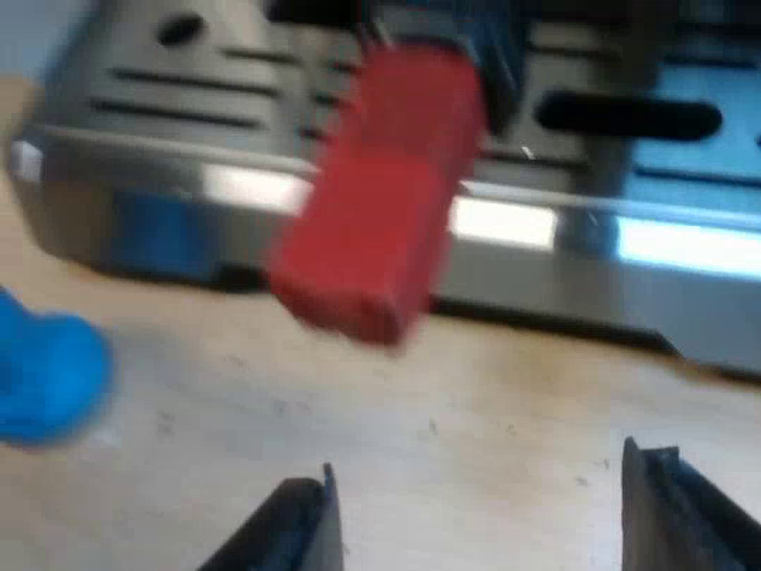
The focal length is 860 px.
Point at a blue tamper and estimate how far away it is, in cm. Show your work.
Position in the image: (43, 375)
Edge pixels: (55, 313), (55, 440)
Size in pixels = 440 - 313 = 127 px
Physical size: about 4.4 cm
Distance = focal length * physical size / size in pixels = 860 * 4.4 / 127 = 29.8 cm
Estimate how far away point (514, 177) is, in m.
0.264
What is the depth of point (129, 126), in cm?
29.5
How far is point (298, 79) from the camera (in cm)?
29.8
